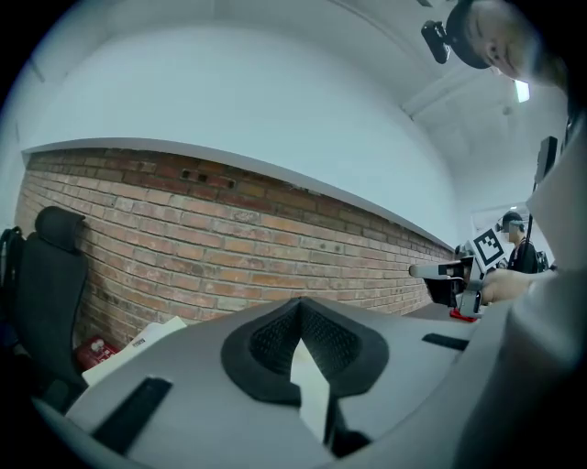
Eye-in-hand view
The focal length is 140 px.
Tell me the distance from the camera to the spot at pixel <211, 256>.
Approximately 46.9 cm

Tell me the distance from the camera to the spot at pixel <288, 259>.
Approximately 57.3 cm

Tell me the distance from the camera to the spot at pixel <224, 286>.
Approximately 47.5 cm

